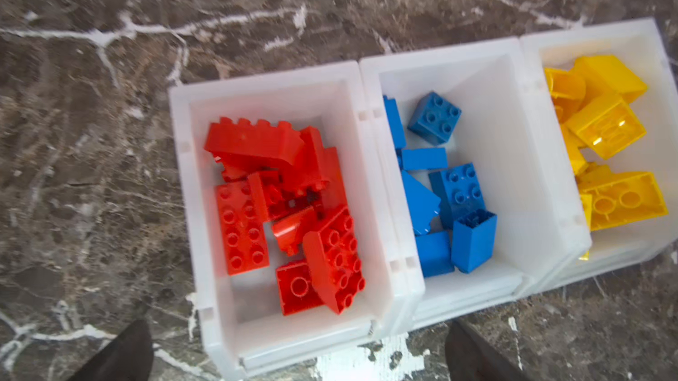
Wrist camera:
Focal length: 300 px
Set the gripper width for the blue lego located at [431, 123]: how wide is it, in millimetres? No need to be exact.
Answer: 36 millimetres.
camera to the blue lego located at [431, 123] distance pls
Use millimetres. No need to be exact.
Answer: 259 millimetres.
